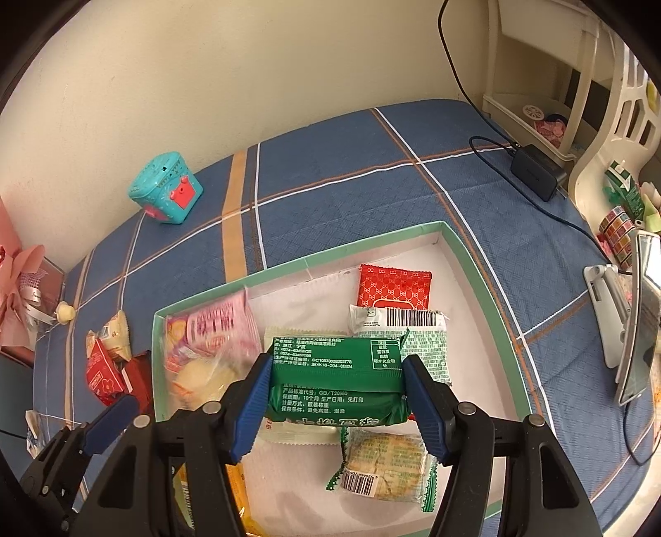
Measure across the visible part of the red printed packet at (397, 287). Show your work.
Actual size ≈ 5.7 cm
Endpoints: (359, 285), (429, 290)
Size in the image = √((429 − 359)² + (290 − 285)²) = 70 px
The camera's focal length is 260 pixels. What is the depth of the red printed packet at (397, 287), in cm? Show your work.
Depth = focal length × actual size ÷ size in the image = 260 × 5.7 ÷ 70 = 21.2 cm
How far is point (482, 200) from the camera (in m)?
0.23
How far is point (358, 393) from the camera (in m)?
0.10
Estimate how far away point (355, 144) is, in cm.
29.6
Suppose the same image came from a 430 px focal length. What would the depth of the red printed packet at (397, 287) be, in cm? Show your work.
Depth = focal length × actual size ÷ size in the image = 430 × 5.7 ÷ 70 = 35.0 cm
